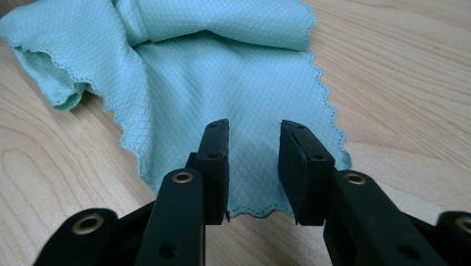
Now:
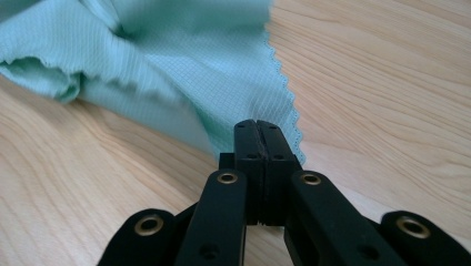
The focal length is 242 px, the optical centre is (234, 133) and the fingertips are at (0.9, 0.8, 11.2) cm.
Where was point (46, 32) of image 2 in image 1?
[66, 25]
